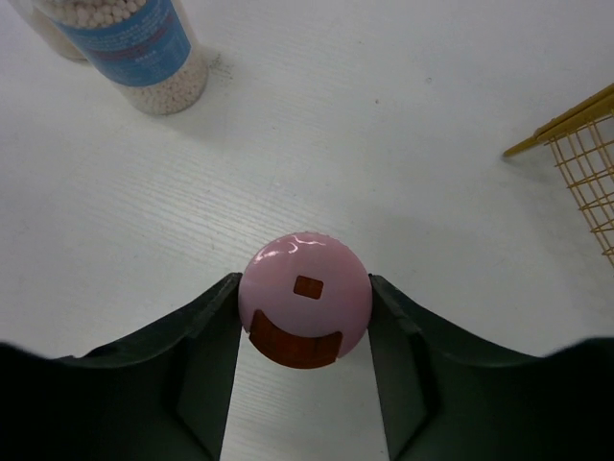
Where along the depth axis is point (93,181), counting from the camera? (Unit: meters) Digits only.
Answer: 0.237
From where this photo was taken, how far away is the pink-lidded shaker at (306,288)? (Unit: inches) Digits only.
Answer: 4.9
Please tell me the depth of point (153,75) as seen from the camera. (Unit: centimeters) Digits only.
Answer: 19.9
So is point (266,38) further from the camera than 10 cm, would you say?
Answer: yes
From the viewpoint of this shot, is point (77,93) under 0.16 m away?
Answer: no
